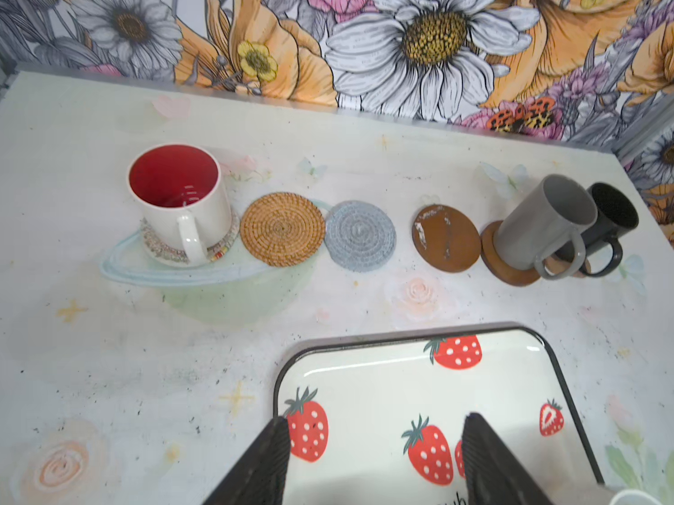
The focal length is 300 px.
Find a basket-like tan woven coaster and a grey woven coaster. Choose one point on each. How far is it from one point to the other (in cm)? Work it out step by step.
Basket-like tan woven coaster: pixel (282, 220), depth ≈ 41.1 cm
Grey woven coaster: pixel (360, 230), depth ≈ 43.5 cm
Difference in the image plane ≈ 10.4 cm
Depth difference = 43.5 − 41.1 = 2.4 cm
Total distance = √(difference in the image plane² + depth difference²) = √(10.4² + 2.4²) = 10.7 cm
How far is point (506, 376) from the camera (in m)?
0.39
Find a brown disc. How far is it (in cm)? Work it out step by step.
Pixel: (447, 243)
Opposite edges: (419, 211), (472, 264)
Size in the image = √((472 − 419)² + (264 − 211)²) = 75 px
Physical size ≈ 10.9 cm
Distance = focal length × physical size ÷ size in the image = 300 × 10.9 ÷ 75 = 43.6 cm
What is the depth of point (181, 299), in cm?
33.9
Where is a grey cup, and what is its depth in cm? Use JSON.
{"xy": [549, 213], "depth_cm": 37.6}
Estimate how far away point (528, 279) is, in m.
0.47
